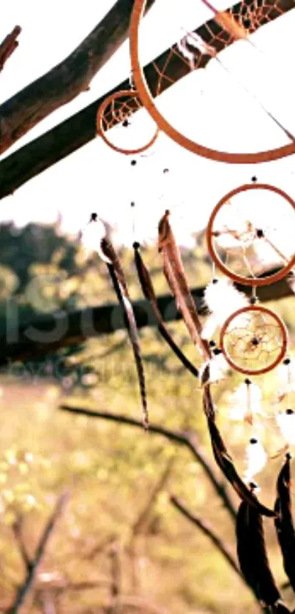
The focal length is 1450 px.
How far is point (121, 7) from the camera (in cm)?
122.2
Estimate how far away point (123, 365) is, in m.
3.41
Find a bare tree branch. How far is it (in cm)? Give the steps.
Location: (172, 437)
Edges: (62, 405), (235, 508)
Apparent span = sqrt((235 - 62)^2 + (508 - 405)^2) = 201 px
Physical span: about 34.0 cm
Distance = focal length * physical span / apparent span = 1450 * 34.0 / 201 = 245.3 cm
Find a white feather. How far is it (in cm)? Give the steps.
Location: (223, 305)
Edges: (208, 338), (230, 282)
Apparent span = sqrt((230 - 208)^2 + (338 - 282)^2) = 60 px
Physical span: about 4.7 cm
Distance = focal length * physical span / apparent span = 1450 * 4.7 / 60 = 113.6 cm
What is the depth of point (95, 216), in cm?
123.8
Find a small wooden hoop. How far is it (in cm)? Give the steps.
Location: (282, 349)
Edges: (248, 375), (260, 306)
Apparent span = sqrt((260 - 248)^2 + (375 - 306)^2) = 70 px
Physical span: about 5.2 cm
Distance = focal length * physical span / apparent span = 1450 * 5.2 / 70 = 107.7 cm
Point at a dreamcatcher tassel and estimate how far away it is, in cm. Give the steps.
Location: (123, 301)
Edges: (95, 213), (146, 428)
Apparent span = sqrt((146 - 95)^2 + (428 - 213)^2) = 221 px
Physical span: about 18.4 cm
Distance = focal length * physical span / apparent span = 1450 * 18.4 / 221 = 120.7 cm
